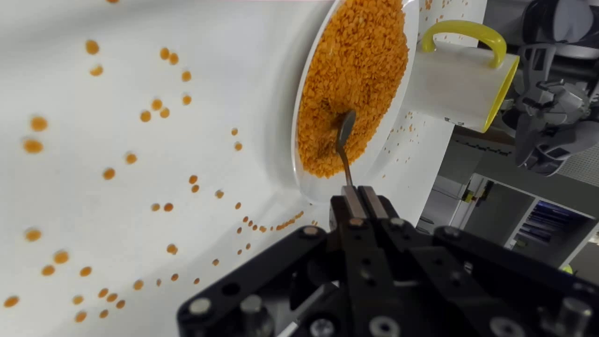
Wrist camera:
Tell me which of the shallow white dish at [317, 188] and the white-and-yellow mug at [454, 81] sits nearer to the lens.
The shallow white dish.
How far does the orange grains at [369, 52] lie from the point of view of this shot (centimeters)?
Roughly 23.5 cm.
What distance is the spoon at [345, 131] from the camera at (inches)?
Roughly 9.8 in.
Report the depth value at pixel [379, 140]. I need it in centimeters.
Roughly 32.9 cm.
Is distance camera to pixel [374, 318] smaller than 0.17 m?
Yes.
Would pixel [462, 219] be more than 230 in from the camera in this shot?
No.
